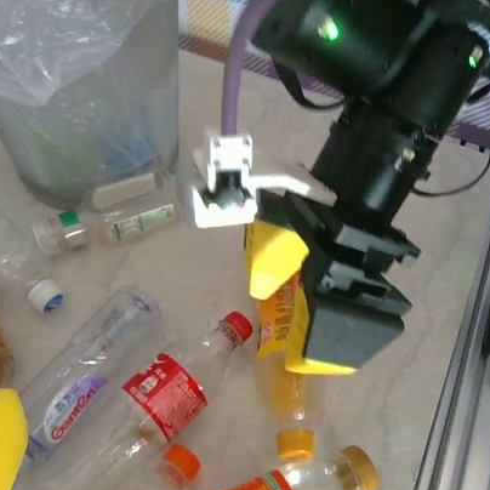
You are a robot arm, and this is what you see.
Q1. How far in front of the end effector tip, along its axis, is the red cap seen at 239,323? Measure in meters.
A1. 0.298 meters

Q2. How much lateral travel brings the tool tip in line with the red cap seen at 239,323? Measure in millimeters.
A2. 18 millimeters left

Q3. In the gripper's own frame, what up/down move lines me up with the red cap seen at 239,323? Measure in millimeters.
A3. 200 millimeters down

